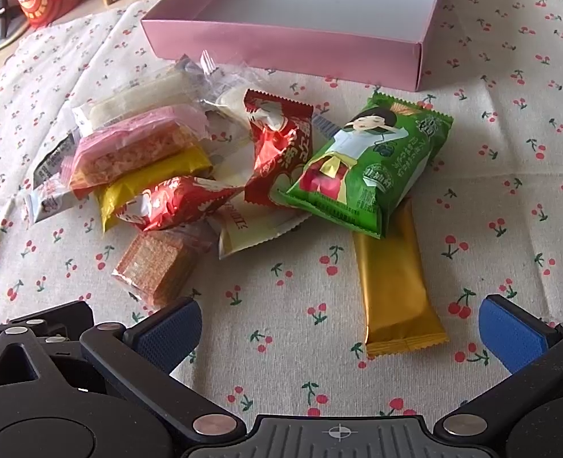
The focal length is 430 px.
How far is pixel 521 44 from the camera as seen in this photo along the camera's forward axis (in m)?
0.306

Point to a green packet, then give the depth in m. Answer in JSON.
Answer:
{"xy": [369, 169], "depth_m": 0.200}

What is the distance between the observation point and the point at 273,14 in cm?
38.4

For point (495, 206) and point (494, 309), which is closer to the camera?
point (494, 309)

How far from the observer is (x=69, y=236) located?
287mm

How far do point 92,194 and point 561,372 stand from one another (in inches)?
12.31

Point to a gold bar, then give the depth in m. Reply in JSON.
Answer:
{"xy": [394, 289], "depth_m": 0.208}

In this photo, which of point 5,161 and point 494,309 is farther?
point 5,161

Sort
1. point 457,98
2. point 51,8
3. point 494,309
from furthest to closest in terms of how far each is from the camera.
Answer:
1. point 51,8
2. point 457,98
3. point 494,309

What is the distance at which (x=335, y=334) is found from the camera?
216 millimetres

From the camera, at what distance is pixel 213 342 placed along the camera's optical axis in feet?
0.743

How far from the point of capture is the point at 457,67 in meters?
0.302

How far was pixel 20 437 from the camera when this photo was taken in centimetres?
5.1

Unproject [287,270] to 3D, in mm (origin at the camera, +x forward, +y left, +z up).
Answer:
(241, -3, -24)

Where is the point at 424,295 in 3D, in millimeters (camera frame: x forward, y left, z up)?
(202, -70, -34)

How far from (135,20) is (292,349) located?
420 millimetres

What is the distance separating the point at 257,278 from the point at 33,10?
1.602 m

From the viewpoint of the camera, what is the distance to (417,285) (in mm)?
206

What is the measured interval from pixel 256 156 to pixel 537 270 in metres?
0.178
